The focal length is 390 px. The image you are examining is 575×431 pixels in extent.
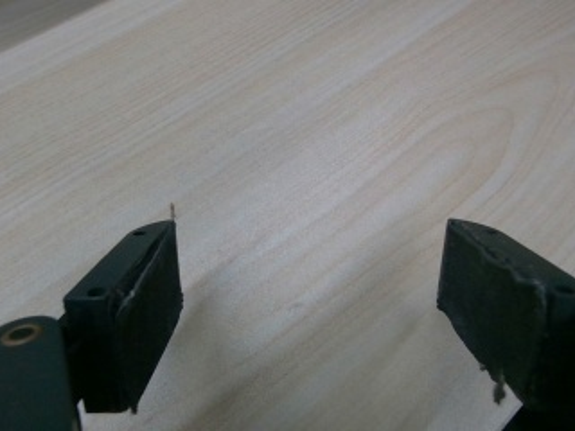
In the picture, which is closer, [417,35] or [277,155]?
[277,155]

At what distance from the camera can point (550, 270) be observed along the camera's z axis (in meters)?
0.067

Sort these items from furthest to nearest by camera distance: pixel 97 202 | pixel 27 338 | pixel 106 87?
pixel 106 87, pixel 97 202, pixel 27 338

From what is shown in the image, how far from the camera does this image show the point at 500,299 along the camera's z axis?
0.072 metres

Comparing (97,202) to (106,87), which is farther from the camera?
(106,87)

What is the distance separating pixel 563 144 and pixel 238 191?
0.393 feet

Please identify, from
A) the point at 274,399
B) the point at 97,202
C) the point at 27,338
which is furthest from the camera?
the point at 97,202

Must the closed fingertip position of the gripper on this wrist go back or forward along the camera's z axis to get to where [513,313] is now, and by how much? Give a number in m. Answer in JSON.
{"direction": "back", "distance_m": 0.045}

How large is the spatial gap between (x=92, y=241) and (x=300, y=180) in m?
0.070

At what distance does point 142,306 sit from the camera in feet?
0.238

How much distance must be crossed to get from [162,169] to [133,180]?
10 mm

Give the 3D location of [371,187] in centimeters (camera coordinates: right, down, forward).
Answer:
(2.8, -0.9, 13.3)

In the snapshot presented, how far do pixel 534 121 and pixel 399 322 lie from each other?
0.097m

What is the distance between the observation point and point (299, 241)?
0.404ft

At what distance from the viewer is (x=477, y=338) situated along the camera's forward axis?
8.0 centimetres

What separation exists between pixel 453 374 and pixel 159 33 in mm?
165

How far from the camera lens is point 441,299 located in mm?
113

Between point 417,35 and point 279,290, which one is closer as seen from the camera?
point 279,290

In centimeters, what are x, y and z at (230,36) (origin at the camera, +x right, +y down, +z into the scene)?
(-2.4, -7.5, 16.2)

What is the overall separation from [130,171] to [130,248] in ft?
0.205

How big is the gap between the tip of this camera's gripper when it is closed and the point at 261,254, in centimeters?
1.8

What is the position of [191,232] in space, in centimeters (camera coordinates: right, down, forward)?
(-3.0, 0.5, 12.3)

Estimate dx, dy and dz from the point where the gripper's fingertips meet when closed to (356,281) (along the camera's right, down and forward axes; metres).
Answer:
(0.013, 0.012, 0.004)

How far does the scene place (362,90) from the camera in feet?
0.498

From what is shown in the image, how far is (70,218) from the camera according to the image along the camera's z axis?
124 mm

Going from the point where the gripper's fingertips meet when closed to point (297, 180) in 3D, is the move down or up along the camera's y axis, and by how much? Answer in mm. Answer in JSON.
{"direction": "up", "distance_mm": 19}

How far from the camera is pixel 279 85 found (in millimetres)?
151
